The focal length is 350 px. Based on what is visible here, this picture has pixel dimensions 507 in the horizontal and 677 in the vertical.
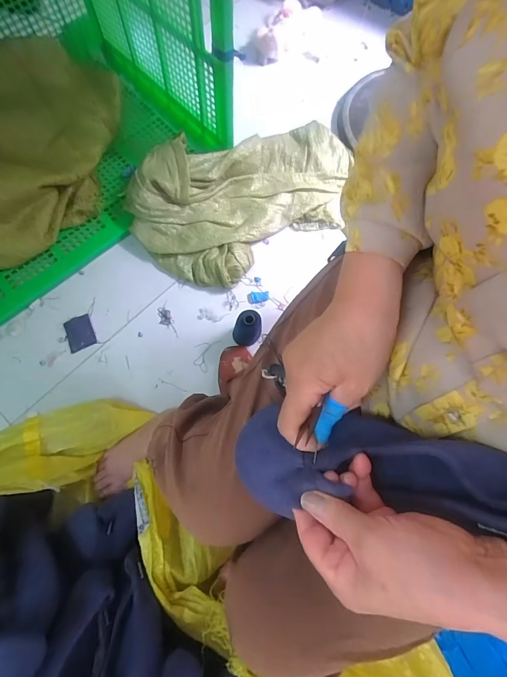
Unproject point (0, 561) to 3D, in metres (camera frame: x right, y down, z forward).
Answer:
(-0.418, 0.366, 0.583)

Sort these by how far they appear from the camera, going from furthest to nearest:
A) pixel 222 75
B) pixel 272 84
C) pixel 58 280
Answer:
pixel 272 84
pixel 58 280
pixel 222 75

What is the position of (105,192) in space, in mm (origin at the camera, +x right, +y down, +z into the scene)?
(-391, -386, 911)

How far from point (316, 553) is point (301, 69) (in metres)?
1.33

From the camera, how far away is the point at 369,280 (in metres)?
0.25

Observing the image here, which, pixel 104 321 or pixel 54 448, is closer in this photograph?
pixel 54 448

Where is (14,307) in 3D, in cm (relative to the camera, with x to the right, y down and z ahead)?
(-57.3, -7.5, 82.9)

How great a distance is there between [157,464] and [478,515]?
0.32 m

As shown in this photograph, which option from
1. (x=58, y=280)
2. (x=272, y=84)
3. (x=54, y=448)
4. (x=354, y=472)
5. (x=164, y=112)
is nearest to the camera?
(x=354, y=472)

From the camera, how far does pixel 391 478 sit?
11.52 inches

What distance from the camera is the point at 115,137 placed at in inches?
36.13

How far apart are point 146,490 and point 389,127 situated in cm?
62.8

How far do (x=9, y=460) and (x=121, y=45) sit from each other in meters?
1.05

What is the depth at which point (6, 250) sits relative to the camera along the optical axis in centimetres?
78.4

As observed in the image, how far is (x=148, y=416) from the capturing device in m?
0.75

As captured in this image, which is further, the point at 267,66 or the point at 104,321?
the point at 267,66

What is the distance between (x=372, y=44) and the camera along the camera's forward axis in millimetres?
1099

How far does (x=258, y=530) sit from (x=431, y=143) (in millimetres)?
354

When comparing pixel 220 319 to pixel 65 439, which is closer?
pixel 65 439

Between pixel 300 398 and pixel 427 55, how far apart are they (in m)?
0.23

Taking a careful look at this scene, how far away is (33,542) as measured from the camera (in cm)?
63.1

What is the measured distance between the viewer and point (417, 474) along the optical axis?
0.953 ft

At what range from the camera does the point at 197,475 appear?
0.33 metres
